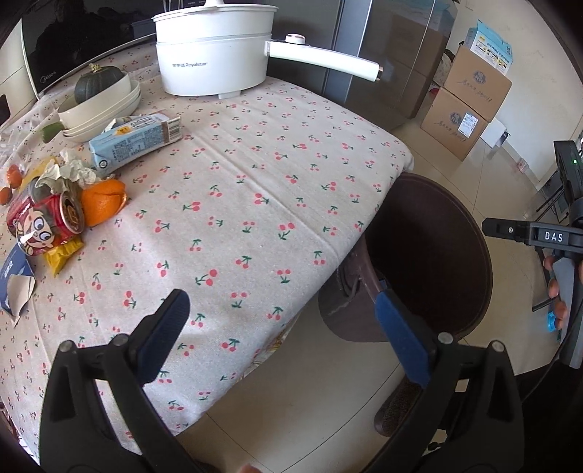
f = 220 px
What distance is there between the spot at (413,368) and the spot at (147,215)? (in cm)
Approximately 23.1 centimetres

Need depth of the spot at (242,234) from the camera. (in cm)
Approximately 18.7 centimetres

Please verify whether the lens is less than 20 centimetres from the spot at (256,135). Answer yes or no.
No

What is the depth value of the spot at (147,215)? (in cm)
Approximately 19.1 centimetres

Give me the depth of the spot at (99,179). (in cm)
Approximately 18.2 centimetres

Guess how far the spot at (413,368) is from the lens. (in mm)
Approximately 62 millimetres

